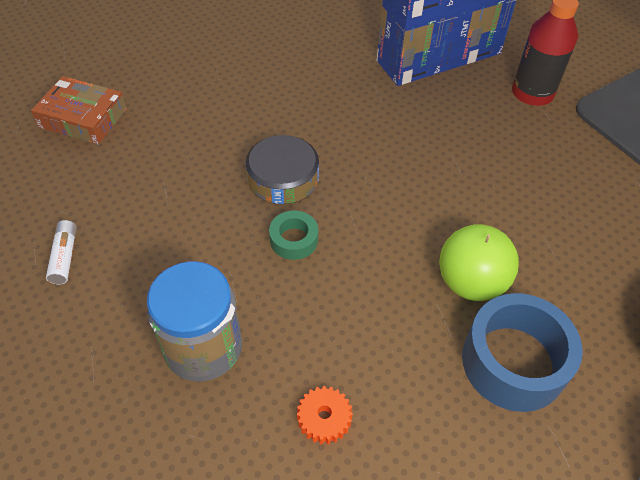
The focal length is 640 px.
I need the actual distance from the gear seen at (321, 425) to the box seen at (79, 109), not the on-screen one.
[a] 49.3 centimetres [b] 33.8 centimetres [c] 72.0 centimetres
[a] 49.3 centimetres

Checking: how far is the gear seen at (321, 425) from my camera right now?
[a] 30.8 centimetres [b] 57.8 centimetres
[b] 57.8 centimetres

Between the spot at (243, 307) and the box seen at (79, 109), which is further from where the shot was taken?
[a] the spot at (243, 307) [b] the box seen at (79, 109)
[b] the box seen at (79, 109)

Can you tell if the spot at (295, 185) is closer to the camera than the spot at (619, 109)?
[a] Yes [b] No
[a] Yes

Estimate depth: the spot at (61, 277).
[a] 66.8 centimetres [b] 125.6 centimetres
[a] 66.8 centimetres

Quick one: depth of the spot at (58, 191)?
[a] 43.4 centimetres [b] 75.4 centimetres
[b] 75.4 centimetres

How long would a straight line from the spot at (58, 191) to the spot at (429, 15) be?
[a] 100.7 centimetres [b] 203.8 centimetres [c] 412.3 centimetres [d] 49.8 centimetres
[d] 49.8 centimetres

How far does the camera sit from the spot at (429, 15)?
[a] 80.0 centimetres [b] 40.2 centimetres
[a] 80.0 centimetres

